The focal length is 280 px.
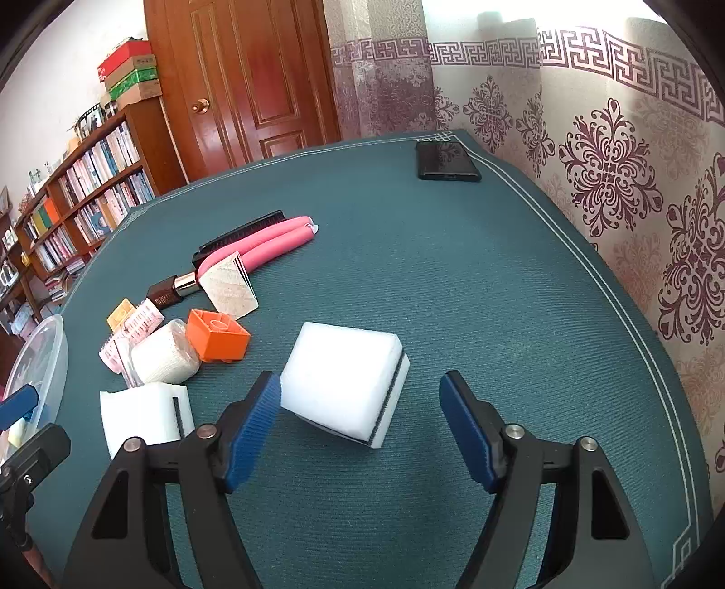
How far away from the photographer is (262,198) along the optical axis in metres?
0.34

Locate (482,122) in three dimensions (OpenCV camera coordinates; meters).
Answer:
(0.228, -0.329, 0.392)

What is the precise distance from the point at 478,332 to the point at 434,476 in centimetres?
8.8

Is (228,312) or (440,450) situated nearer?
(440,450)

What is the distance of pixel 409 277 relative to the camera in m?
0.20

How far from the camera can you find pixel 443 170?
0.30 meters

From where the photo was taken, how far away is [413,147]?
0.41 m

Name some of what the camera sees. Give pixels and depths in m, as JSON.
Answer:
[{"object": "black phone", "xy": [447, 161], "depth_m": 0.325}]

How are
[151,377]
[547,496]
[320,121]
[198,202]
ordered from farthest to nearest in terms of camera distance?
1. [320,121]
2. [198,202]
3. [151,377]
4. [547,496]

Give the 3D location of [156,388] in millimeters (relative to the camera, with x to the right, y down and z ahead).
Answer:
(-104, 44, 111)

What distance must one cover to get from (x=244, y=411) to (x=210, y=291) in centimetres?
12.8

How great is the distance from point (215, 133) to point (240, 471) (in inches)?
51.00

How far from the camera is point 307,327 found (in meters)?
0.14

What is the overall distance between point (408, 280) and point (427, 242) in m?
0.05

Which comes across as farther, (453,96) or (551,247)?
(453,96)

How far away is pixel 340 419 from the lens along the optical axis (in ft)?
0.35

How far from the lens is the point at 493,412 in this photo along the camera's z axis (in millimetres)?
81

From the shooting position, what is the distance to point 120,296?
0.821 feet
